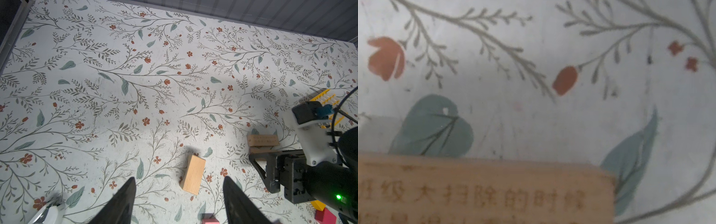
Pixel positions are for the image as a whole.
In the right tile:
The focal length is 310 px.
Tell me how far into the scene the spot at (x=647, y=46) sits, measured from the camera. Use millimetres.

102 mm.

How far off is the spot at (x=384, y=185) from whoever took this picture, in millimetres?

71 mm.

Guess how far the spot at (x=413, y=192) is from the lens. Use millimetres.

72 mm.

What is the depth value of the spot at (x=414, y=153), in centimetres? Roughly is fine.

9 cm.

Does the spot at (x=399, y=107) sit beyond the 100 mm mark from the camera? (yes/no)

No.

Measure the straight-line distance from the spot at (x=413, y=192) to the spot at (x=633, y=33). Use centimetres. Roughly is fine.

8 cm.

